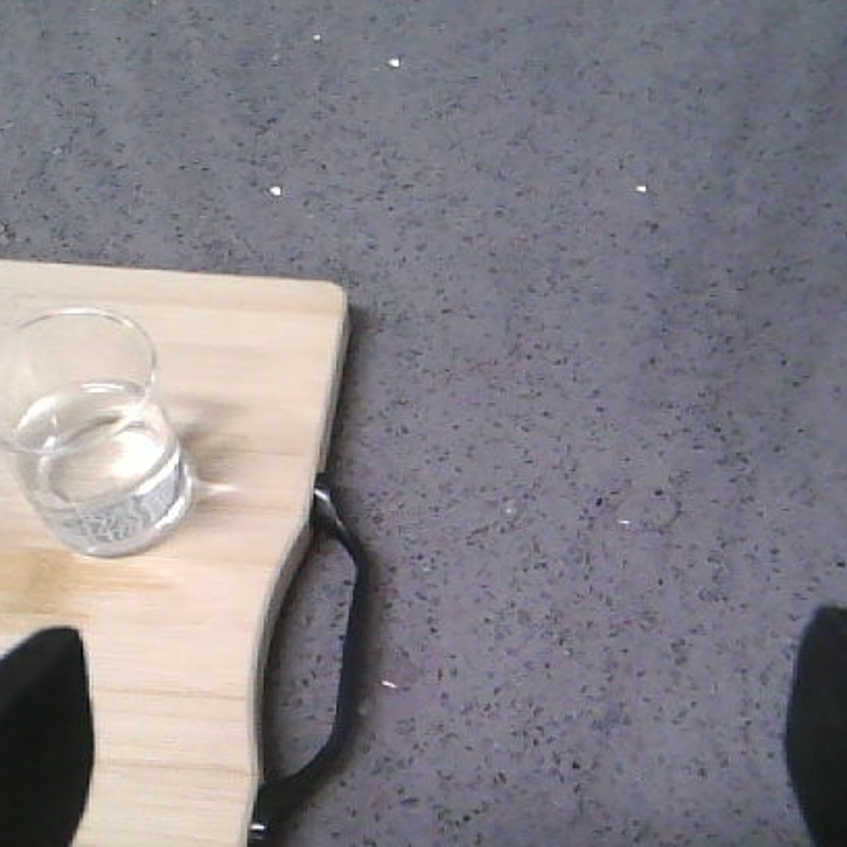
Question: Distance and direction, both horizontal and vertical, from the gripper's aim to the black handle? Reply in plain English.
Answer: Needs 4.3 cm to the left and 11.9 cm down to point at the black handle.

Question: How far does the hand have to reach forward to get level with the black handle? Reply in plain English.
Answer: It's 12.1 cm.

